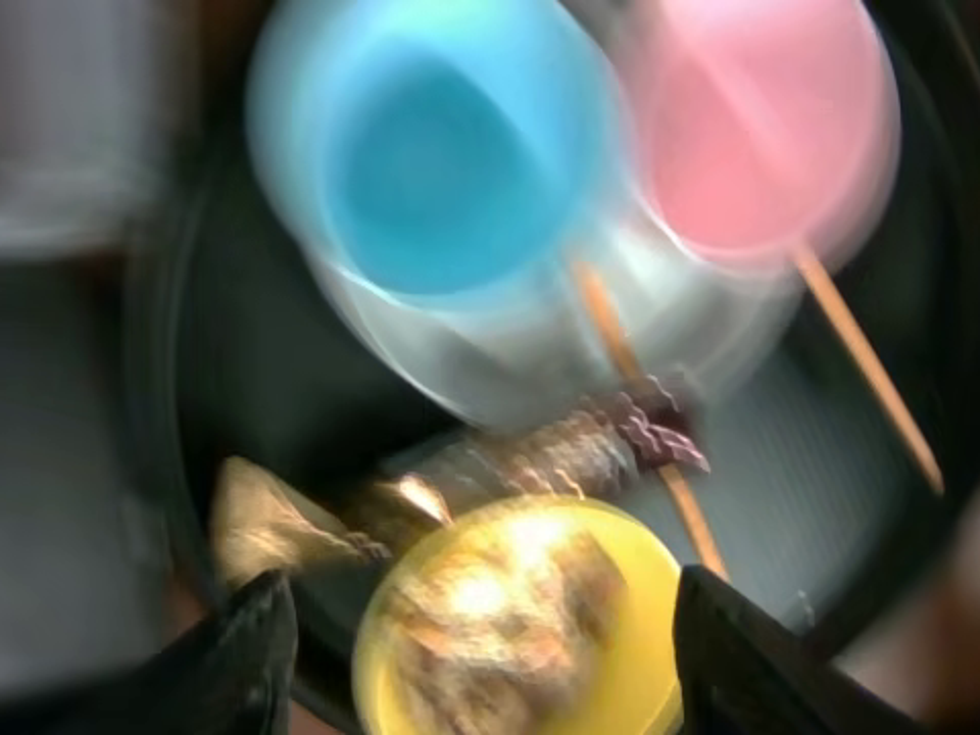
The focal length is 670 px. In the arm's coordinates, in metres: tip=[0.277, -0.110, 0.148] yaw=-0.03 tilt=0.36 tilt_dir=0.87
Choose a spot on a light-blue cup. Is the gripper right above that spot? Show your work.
Light-blue cup: pixel (435, 125)
Spot straight below the gripper: (389, 386)
Error right in the picture ≈ 0.016 m
Error up in the picture ≈ 0.093 m
Picture right, in the arm's axes = (cos(yaw), sin(yaw)) = (cos(-0.03), sin(-0.03)) = (1.000, -0.030)
Picture up, in the arm's axes = (-sin(yaw), cos(yaw)) = (0.030, 1.000)
Move = error right × picture right + error up × picture up = 0.016 × (1.000, -0.030) + 0.093 × (0.030, 1.000) = (0.019, 0.093) m
Target = tip + move = (0.277, -0.110) + (0.019, 0.093) = (0.296, -0.017) m
Length of the move = √(0.019² + 0.093²) = 0.095 m
Lined up (within 0.02 m)? 0.095 ≥ 0.02, so no
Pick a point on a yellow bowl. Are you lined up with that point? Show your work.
Yellow bowl: pixel (631, 705)
Spot straight below the gripper: (389, 386)
Error right in the picture ≈ 0.091 m
Error up in the picture ≈ -0.127 m
Picture right, in the arm's axes = (cos(yaw), sin(yaw)) = (cos(-0.03), sin(-0.03)) = (1.000, -0.030)
Picture up, in the arm's axes = (-sin(yaw), cos(yaw)) = (0.030, 1.000)
Move = error right × picture right + error up × picture up = 0.091 × (1.000, -0.030) + (-0.127) × (0.030, 1.000) = (0.087, -0.130) m
Target = tip + move = (0.277, -0.110) + (0.087, -0.130) = (0.364, -0.240) m
Length of the move = √(0.087² + (-0.130)²) = 0.156 m
Lined up (within 0.02 m)? 0.156 ≥ 0.02, so no
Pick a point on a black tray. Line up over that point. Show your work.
Black tray: pixel (258, 384)
Spot straight below the gripper: (389, 386)
Error right in the picture ≈ -0.047 m
Error up in the picture ≈ 0.002 m
Picture right, in the arm's axes = (cos(yaw), sin(yaw)) = (cos(-0.03), sin(-0.03)) = (1.000, -0.030)
Picture up, in the arm's axes = (-sin(yaw), cos(yaw)) = (0.030, 1.000)
Move = error right × picture right + error up × picture up = -0.047 × (1.000, -0.030) + 0.002 × (0.030, 1.000) = (-0.047, 0.003) m
Target = tip + move = (0.277, -0.110) + (-0.047, 0.003) = (0.230, -0.107) m
Length of the move = √((-0.047)² + 0.003²) = 0.047 m
Lined up before the move (within 0.02 m)? 0.047 ≥ 0.02, so no
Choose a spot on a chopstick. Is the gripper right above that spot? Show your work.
Chopstick: pixel (599, 305)
Spot straight below the gripper: (389, 386)
Error right in the picture ≈ 0.081 m
Error up in the picture ≈ 0.029 m
Picture right, in the arm's axes = (cos(yaw), sin(yaw)) = (cos(-0.03), sin(-0.03)) = (1.000, -0.030)
Picture up, in the arm's axes = (-sin(yaw), cos(yaw)) = (0.030, 1.000)
Move = error right × picture right + error up × picture up = 0.081 × (1.000, -0.030) + 0.029 × (0.030, 1.000) = (0.082, 0.027) m
Target = tip + move = (0.277, -0.110) + (0.082, 0.027) = (0.359, -0.083) m
Length of the move = √(0.082² + 0.027²) = 0.086 m
Lined up (within 0.02 m)? 0.086 ≥ 0.02, so no
